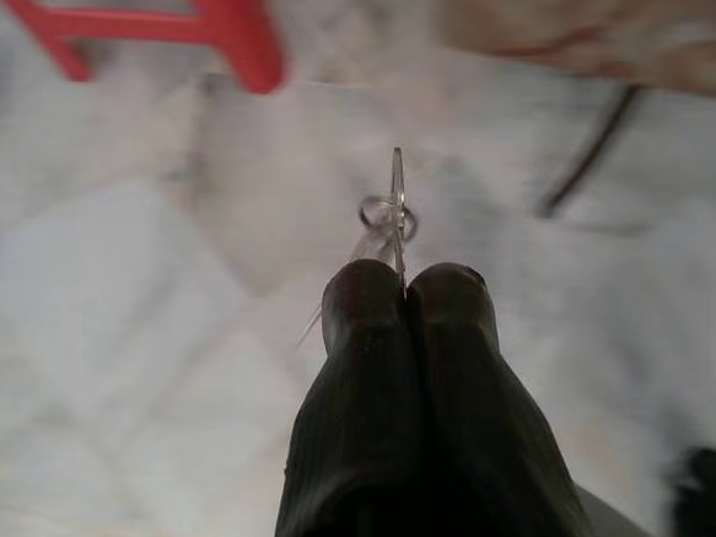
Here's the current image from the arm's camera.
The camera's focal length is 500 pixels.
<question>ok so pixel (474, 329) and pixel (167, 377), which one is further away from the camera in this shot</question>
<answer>Pixel (167, 377)</answer>
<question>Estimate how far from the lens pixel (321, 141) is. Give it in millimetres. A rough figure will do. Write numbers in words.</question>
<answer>Seven hundred twenty-four millimetres</answer>
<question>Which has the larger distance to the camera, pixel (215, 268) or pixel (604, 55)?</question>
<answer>Pixel (215, 268)</answer>
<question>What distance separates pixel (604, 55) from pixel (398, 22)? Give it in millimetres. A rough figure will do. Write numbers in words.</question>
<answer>Four hundred sixty-five millimetres</answer>
